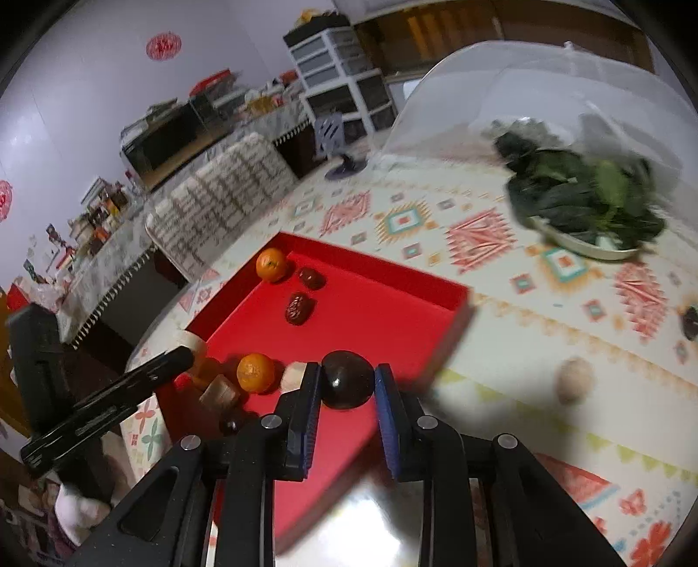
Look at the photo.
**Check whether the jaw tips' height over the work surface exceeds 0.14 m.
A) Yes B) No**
B

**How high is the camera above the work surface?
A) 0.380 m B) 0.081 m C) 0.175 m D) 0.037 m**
C

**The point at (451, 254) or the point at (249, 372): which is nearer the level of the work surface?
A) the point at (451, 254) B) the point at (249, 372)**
A

